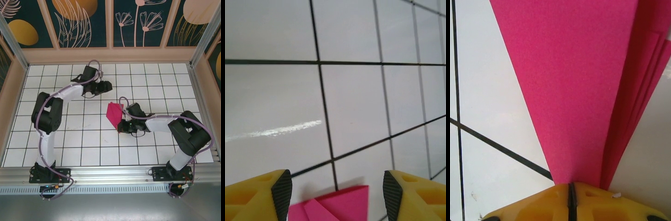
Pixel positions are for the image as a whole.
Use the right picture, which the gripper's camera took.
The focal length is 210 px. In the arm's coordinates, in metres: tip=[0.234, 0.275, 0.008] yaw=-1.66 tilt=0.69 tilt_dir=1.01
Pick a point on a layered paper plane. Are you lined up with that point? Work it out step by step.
Layered paper plane: pixel (574, 81)
Where the gripper would land, going straight down: (575, 192)
Offset right in the picture ≈ 0.006 m
Offset up in the picture ≈ 0.049 m
Picture right, in the arm's axes = (cos(yaw), sin(yaw)) = (cos(-1.66), sin(-1.66)) = (-0.089, -0.996)
Picture up, in the arm's axes = (-sin(yaw), cos(yaw)) = (0.996, -0.089)
Move = offset right × picture right + offset up × picture up = 0.006 × (-0.089, -0.996) + 0.049 × (0.996, -0.089) = (0.048, -0.010) m
New position = tip + move = (0.234, 0.275) + (0.048, -0.010) = (0.282, 0.265) m
Distance to move = √(0.048² + (-0.010)²) = 0.049 m
Lined up (within 0.02 m)? 0.049 ≥ 0.02, so no
